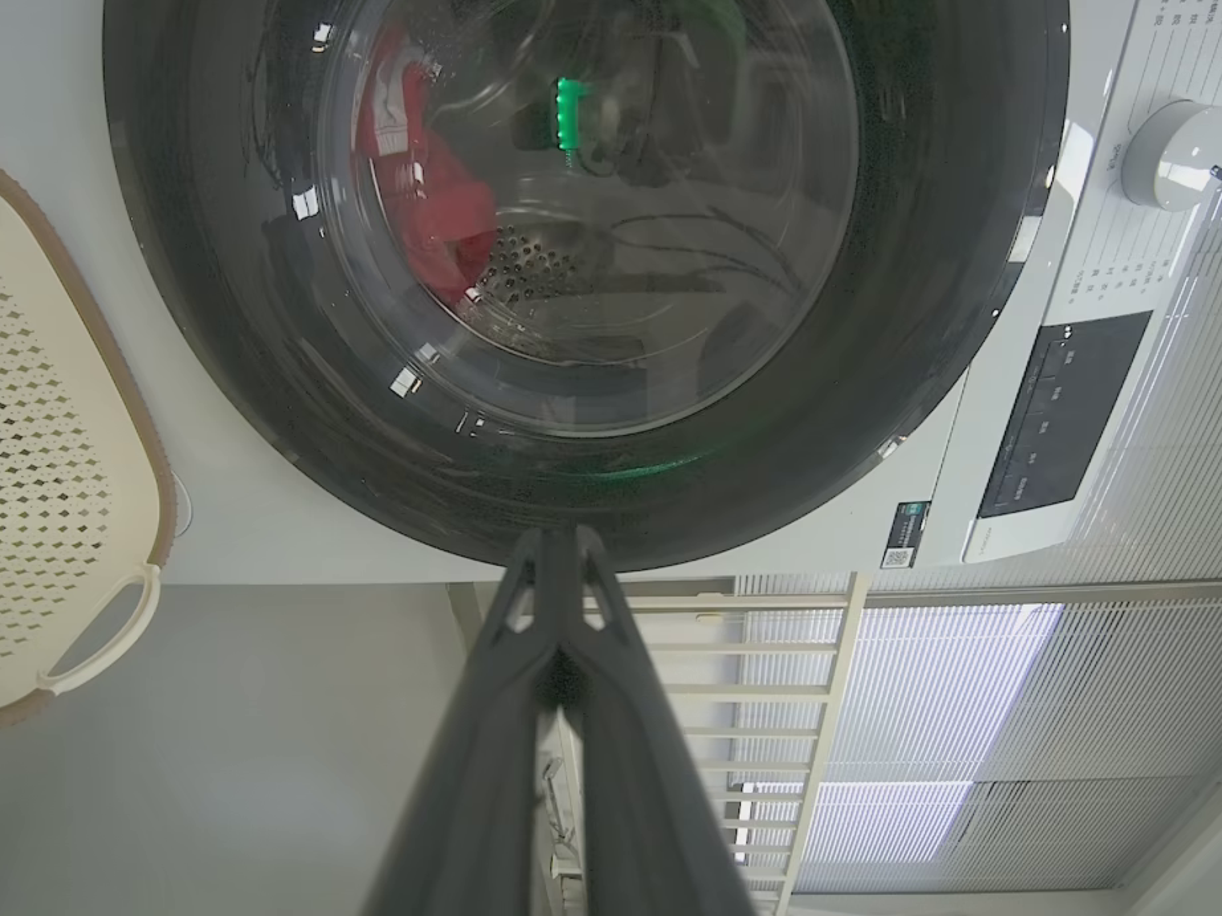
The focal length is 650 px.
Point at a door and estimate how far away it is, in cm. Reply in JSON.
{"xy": [198, 308], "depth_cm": 37.6}
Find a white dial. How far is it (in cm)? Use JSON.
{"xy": [1174, 155], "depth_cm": 33.3}
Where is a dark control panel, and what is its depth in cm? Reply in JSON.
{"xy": [1062, 414], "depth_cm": 43.5}
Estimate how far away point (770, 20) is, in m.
0.330
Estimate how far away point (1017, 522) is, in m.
0.488
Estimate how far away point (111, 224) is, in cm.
39.9
